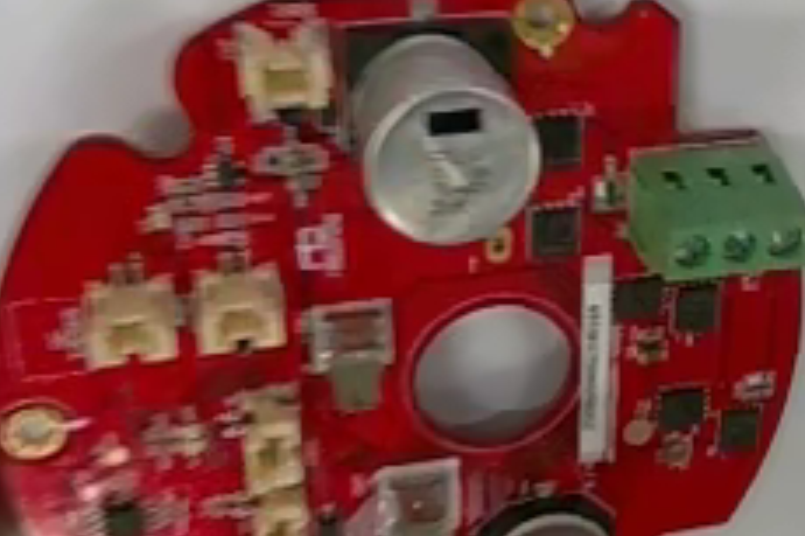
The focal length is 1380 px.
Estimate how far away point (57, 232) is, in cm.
13.7
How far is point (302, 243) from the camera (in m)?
0.143
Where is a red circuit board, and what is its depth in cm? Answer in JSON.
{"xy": [407, 334], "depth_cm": 15.0}
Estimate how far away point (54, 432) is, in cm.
14.6
